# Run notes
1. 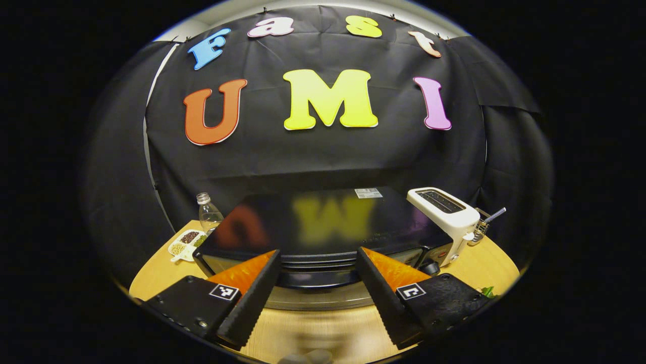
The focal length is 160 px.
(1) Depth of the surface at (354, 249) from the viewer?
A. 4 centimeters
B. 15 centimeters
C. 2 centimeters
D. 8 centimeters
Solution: B
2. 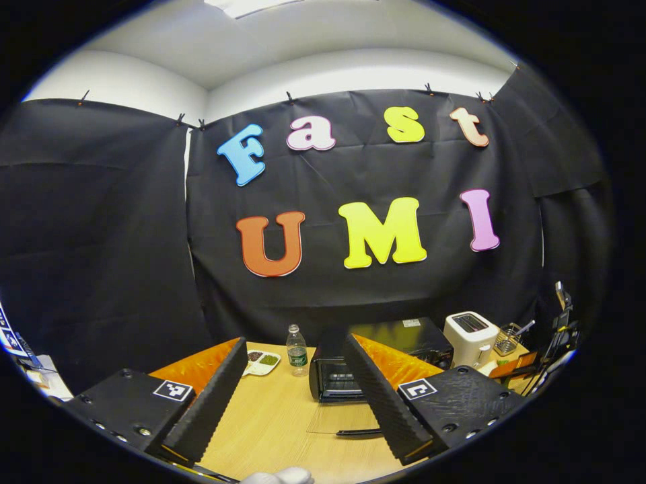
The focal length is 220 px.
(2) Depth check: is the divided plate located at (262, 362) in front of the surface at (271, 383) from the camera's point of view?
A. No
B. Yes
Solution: A
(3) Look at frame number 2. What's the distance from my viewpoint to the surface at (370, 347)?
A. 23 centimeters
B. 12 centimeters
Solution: B
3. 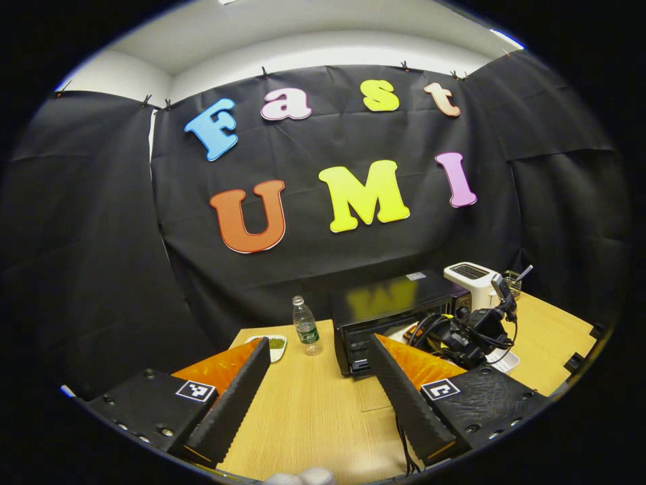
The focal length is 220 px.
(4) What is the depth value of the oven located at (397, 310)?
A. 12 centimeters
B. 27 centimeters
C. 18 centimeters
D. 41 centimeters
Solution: D
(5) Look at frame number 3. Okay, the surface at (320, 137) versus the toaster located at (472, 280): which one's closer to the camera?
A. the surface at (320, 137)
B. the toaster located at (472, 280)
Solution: B
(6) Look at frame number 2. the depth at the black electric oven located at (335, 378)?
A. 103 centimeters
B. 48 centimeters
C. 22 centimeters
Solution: B
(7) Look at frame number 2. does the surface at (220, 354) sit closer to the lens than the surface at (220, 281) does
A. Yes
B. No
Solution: A
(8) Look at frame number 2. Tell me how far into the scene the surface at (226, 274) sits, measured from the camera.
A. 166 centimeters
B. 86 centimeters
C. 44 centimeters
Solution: B
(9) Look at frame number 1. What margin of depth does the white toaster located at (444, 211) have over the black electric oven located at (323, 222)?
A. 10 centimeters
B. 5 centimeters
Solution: B
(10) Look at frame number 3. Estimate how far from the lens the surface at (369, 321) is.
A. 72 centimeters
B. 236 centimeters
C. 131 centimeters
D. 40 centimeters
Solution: D
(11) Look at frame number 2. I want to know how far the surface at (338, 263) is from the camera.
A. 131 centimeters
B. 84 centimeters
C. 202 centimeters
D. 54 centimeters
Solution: B
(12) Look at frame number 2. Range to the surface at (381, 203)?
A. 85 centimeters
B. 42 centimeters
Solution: A
